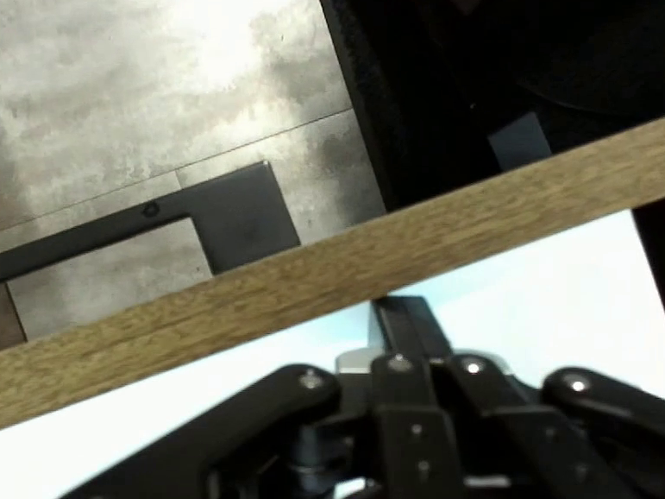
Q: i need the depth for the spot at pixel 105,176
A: Close to 947 millimeters.
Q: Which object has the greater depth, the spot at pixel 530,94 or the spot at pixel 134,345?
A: That's the spot at pixel 530,94.
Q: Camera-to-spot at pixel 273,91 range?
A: 968 millimeters or so.
